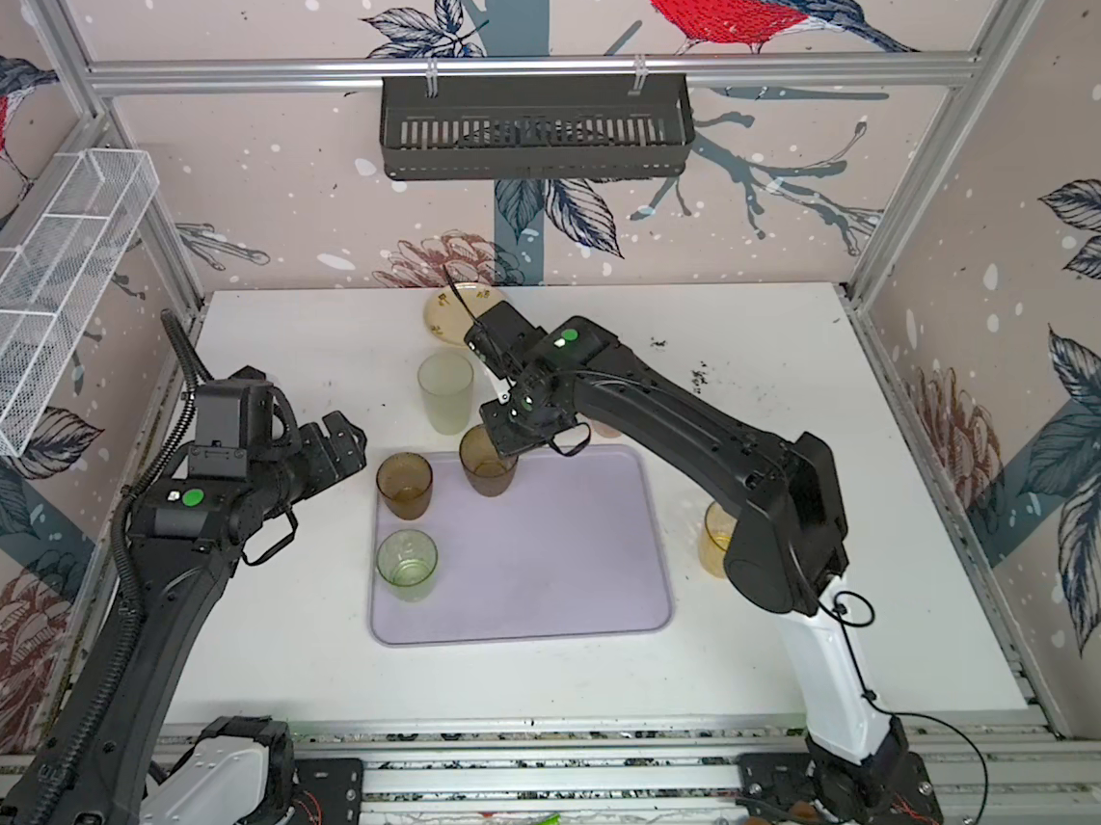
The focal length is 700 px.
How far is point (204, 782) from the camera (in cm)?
55.8
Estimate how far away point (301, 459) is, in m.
0.690
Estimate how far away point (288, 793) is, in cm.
68.4
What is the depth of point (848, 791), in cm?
64.2
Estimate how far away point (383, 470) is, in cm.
92.1
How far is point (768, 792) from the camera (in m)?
0.739
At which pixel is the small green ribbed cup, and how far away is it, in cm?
(406, 557), 90.7 cm
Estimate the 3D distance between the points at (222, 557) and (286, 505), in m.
0.140
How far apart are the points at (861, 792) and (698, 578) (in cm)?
29.5
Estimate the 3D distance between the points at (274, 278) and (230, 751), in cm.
80.8
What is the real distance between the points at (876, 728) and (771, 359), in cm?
61.2
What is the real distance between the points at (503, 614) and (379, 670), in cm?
16.4
